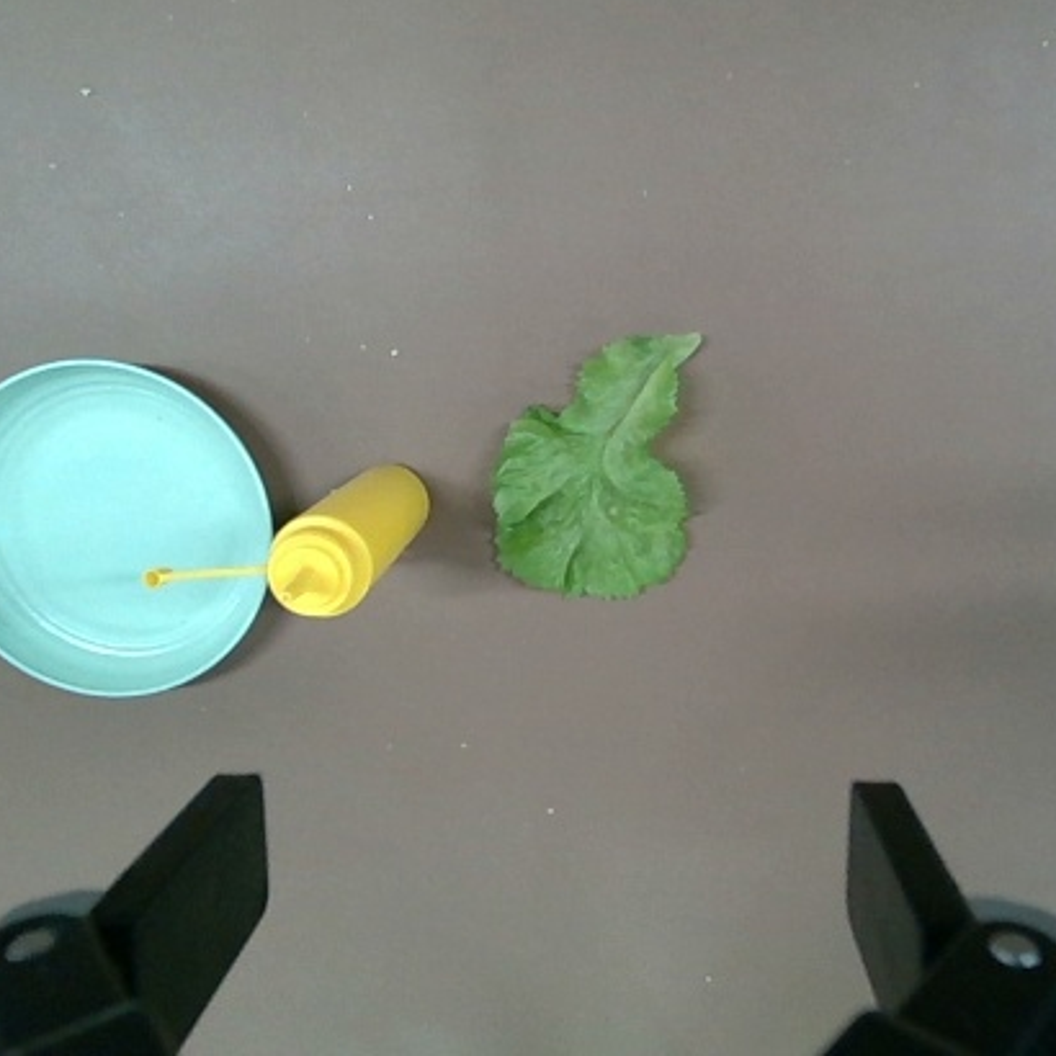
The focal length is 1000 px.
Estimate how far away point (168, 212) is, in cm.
56.4
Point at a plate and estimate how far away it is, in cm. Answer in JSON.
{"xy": [91, 475], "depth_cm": 58.3}
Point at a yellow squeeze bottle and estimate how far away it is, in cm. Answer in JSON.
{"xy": [330, 552], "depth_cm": 43.9}
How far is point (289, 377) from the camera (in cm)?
57.8
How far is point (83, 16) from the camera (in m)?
0.548
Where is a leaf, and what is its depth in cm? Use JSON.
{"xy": [588, 508], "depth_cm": 57.7}
